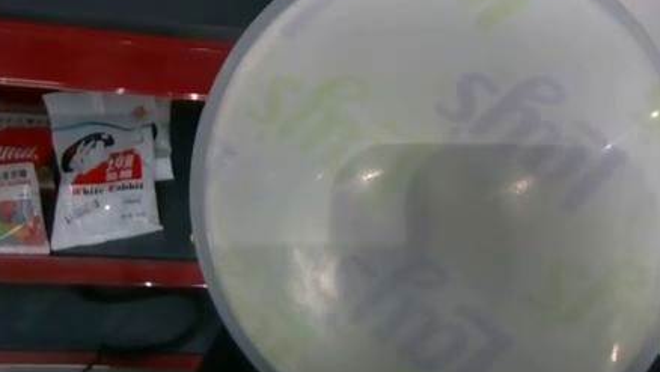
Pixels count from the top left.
From where the camera stands, is the spot at (77,104) or the spot at (0,315) closer? Reply in plain English. -> The spot at (77,104) is closer to the camera.
Can you tell me whether the spot at (134,71) or the spot at (74,161) is closer to the camera? Reply in plain English. -> The spot at (134,71), by the look of it.
Distance from the spot at (61,68) to the spot at (0,315)? Reply in plain English. -> It's about 92 cm.
Estimate how far from the lens the spot at (9,94) is. Reply in plain English. -> It's about 76 cm away.
